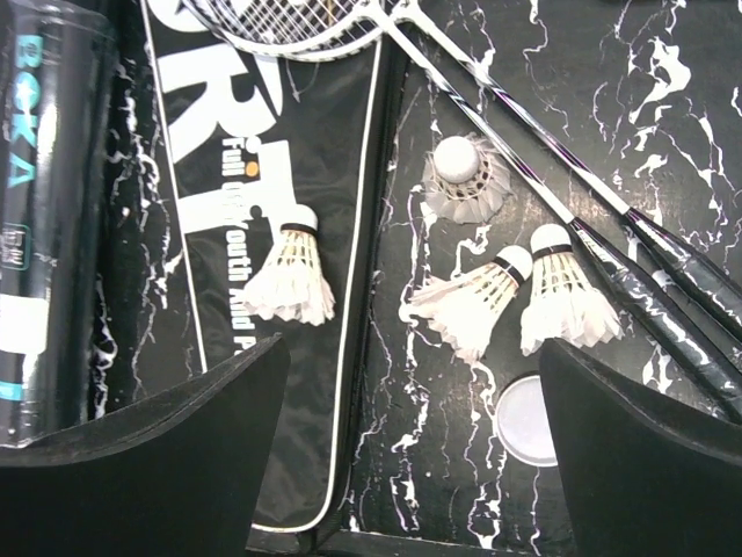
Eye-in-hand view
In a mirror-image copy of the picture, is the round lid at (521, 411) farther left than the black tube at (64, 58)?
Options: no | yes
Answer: yes
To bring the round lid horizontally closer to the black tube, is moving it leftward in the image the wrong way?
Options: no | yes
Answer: no
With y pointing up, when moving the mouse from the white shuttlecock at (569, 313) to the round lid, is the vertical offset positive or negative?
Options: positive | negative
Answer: negative
